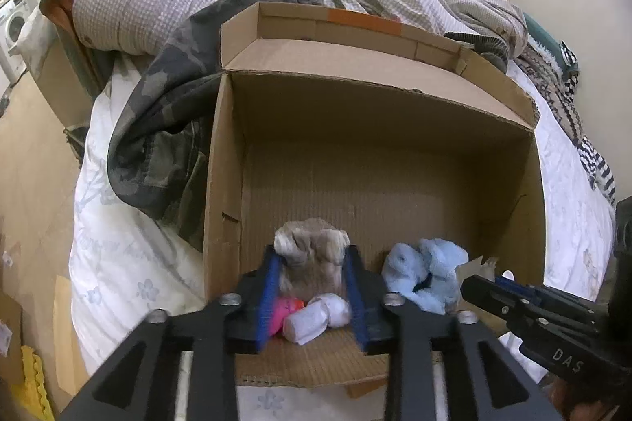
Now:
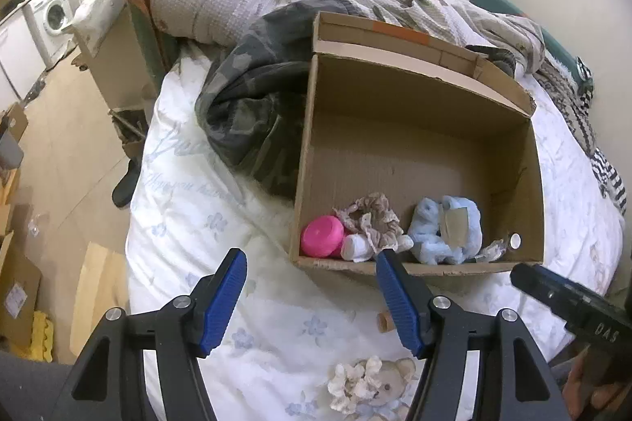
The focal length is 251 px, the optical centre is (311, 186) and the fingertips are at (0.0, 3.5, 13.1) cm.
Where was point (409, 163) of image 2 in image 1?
[376, 197]
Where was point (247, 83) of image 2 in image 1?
[163, 111]
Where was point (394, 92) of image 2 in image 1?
[349, 110]
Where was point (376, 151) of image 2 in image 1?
[331, 186]
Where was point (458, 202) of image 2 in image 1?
[442, 251]
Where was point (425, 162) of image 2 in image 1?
[398, 194]
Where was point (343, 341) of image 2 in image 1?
[304, 412]
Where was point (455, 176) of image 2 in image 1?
[436, 206]
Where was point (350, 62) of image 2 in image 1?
[277, 78]
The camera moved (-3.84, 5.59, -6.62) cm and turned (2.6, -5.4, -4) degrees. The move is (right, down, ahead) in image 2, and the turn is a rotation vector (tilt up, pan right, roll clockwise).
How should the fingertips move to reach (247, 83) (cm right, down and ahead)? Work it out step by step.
Match in image 1: (163, 111)
Lens distortion: too large to triangulate
Depth ≈ 28.4 cm
Right of the camera ≈ -7.9 cm
Down from the camera ≈ -12.7 cm
From the fingertips = (right, down, depth) - fingertips = (-7.9, -12.7, 28.4) - (0.0, 3.5, 13.1) = (-7.9, -16.2, 15.3) cm
Between the fingers? no
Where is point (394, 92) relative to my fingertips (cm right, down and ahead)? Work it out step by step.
Match in image 1: (349, 110)
Lens distortion: too large to triangulate
Depth ≈ 24.5 cm
Right of the camera ≈ 8.9 cm
Down from the camera ≈ -10.1 cm
From the fingertips = (right, down, depth) - fingertips = (8.9, -10.1, 24.5) - (0.0, 3.5, 13.1) = (8.9, -13.6, 11.4) cm
Between the fingers? no
